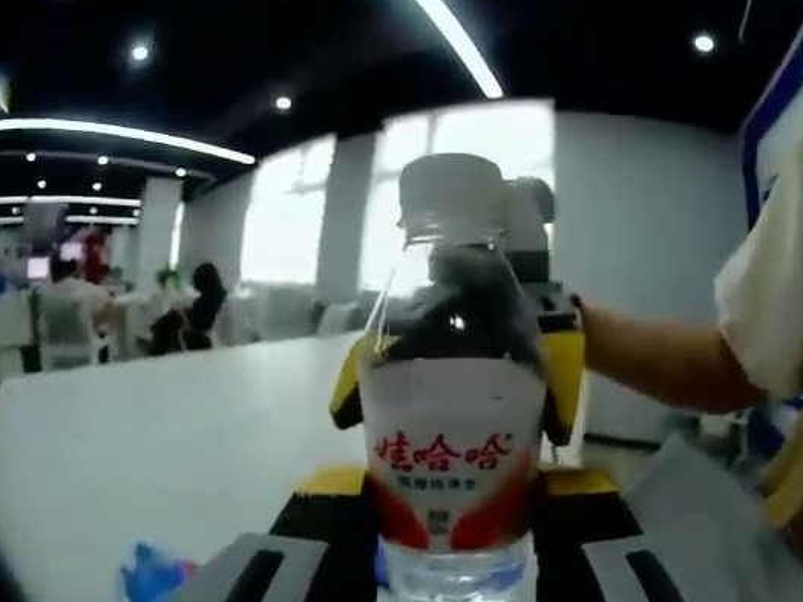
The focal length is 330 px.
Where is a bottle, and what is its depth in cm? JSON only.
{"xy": [449, 366], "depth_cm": 7.2}
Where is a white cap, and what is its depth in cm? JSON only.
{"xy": [446, 189], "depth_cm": 8.3}
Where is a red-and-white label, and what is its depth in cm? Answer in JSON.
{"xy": [449, 423], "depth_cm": 7.5}
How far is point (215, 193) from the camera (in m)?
4.045
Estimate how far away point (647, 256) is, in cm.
195.2
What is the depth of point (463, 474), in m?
0.076
